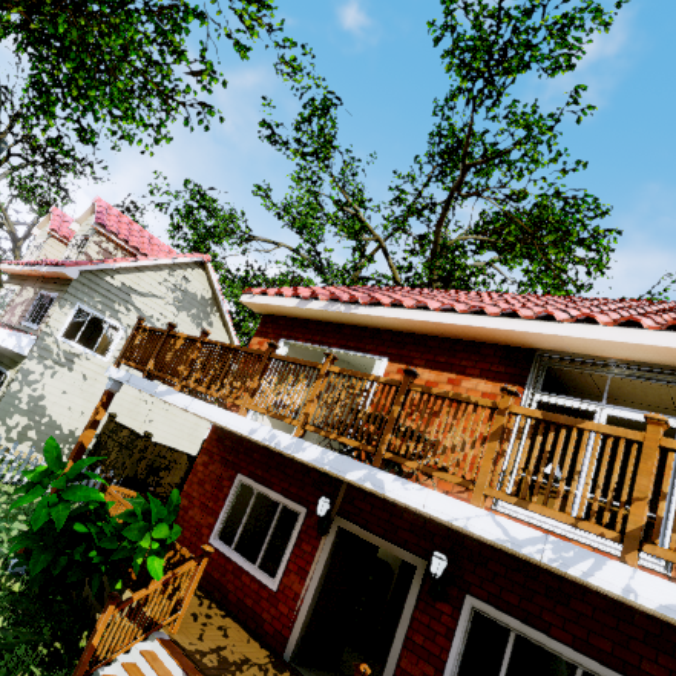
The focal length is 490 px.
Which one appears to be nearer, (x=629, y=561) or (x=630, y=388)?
(x=629, y=561)

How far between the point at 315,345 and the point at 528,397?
176 inches

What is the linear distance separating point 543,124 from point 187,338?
1108cm

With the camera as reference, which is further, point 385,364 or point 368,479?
point 385,364

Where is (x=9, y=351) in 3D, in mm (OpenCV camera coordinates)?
(-11603, 471, 16310)

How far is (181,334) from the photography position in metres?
8.26

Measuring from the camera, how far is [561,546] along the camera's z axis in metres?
3.88

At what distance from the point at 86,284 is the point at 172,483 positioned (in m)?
7.46

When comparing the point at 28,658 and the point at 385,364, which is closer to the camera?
the point at 28,658

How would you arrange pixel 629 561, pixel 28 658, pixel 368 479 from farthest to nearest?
pixel 28 658
pixel 368 479
pixel 629 561

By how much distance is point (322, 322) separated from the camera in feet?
35.3

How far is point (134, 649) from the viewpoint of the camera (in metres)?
6.51

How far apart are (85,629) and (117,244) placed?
43.8ft

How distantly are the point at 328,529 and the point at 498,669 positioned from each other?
3016 millimetres

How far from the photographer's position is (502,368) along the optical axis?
802 centimetres

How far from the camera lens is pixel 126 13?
7033 millimetres

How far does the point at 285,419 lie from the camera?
19.8 ft

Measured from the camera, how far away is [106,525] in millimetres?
6817

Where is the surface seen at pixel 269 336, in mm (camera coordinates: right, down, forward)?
(-1691, -64, 11564)

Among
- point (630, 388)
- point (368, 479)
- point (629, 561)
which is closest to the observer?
point (629, 561)

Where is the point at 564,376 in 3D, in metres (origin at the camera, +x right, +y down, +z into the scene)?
(3.77, 0.61, 8.74)

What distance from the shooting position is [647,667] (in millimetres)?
5701

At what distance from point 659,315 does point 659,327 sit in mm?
1068
